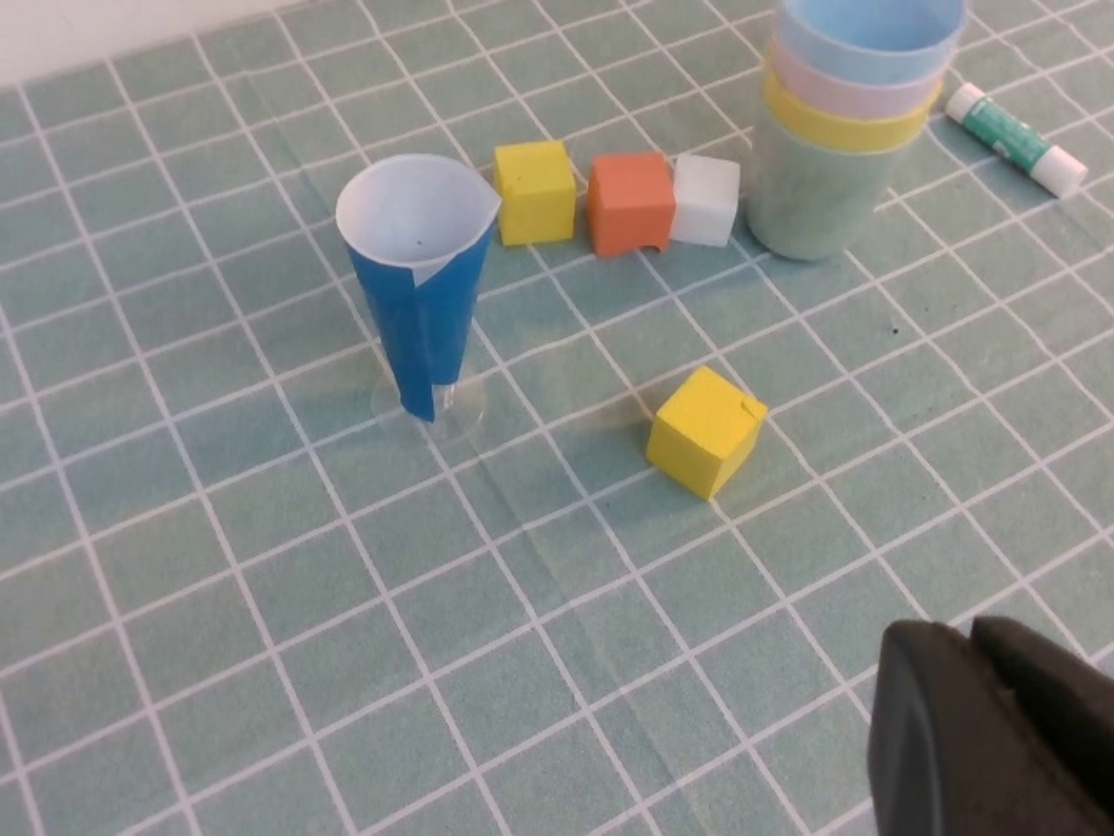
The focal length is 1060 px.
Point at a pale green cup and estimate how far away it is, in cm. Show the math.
Position in the image: (820, 195)
Edges: (751, 175), (876, 205)
Apparent size = sqrt((876 - 751)^2 + (205 - 175)^2) = 129 px
Actual size: about 6.2 cm
Distance = focal length * actual size / apparent size = 1060 * 6.2 / 129 = 50.9 cm
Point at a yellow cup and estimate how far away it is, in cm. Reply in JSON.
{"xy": [848, 126], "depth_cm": 45.4}
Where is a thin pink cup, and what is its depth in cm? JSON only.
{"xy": [858, 87], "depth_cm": 43.8}
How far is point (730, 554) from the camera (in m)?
0.456
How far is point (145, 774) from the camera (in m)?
0.394
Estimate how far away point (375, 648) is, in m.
0.424
